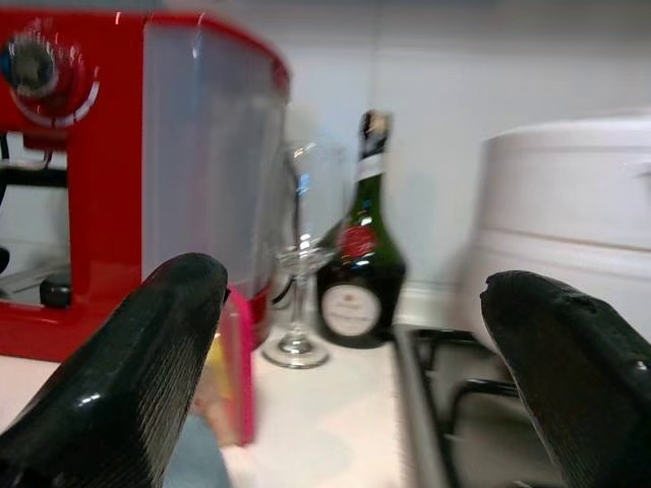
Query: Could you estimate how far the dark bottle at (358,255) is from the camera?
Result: 42.2 centimeters.
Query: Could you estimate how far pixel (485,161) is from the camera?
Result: 34.2 centimeters.
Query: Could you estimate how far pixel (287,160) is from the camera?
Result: 41.3 centimeters.
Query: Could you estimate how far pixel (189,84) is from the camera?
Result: 30.7 centimeters.
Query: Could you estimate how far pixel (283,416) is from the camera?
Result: 29.8 centimeters.
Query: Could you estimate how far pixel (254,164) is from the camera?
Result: 36.1 centimeters.
